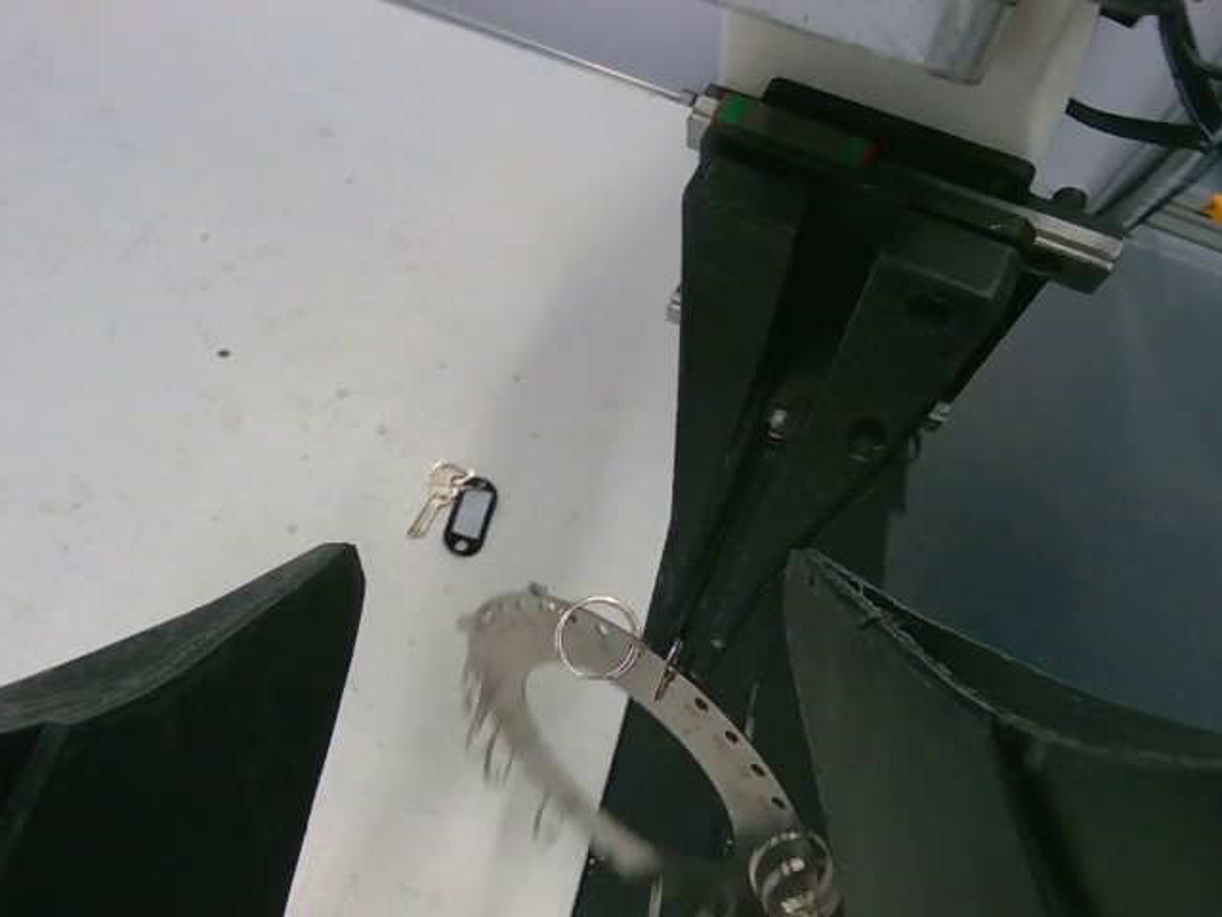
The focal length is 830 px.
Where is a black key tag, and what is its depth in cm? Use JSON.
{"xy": [476, 497], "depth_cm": 46.0}
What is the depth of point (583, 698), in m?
0.41
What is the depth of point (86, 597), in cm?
39.2
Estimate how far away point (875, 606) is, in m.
0.11
